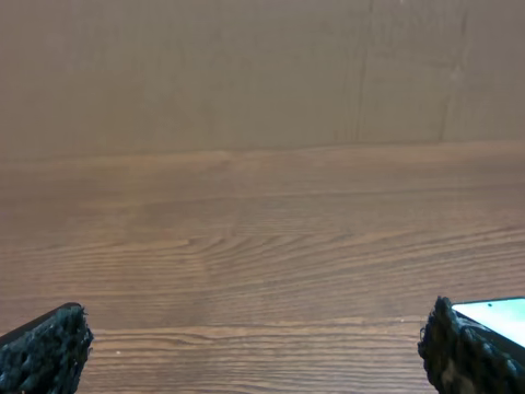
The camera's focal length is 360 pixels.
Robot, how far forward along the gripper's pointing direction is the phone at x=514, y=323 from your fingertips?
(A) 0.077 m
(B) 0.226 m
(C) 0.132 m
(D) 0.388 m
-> (C)
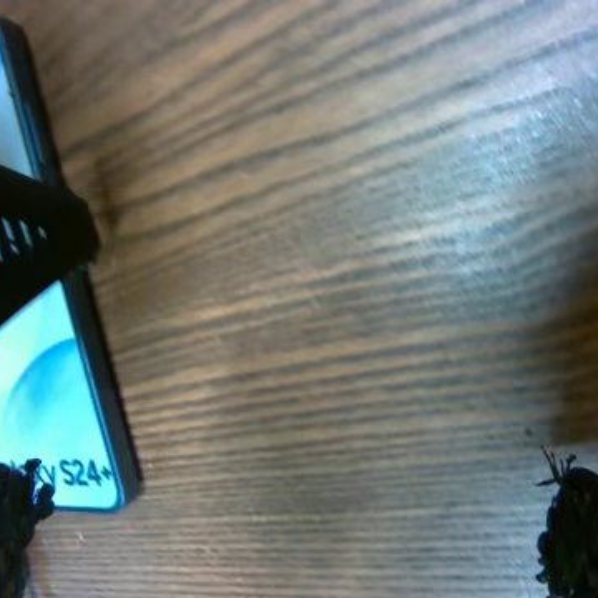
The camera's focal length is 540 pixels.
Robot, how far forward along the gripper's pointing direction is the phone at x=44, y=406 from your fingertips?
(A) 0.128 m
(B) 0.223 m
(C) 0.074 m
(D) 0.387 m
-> (C)
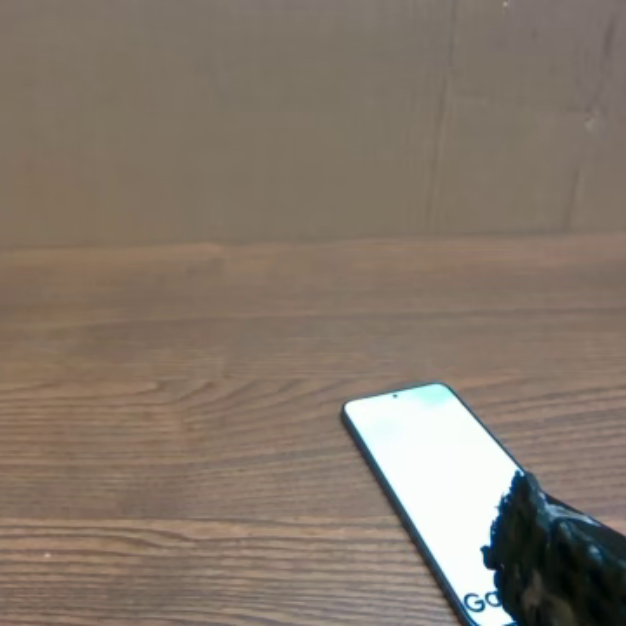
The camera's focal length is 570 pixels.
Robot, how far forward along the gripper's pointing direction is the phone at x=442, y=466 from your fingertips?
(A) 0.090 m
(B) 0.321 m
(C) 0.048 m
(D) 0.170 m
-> (D)
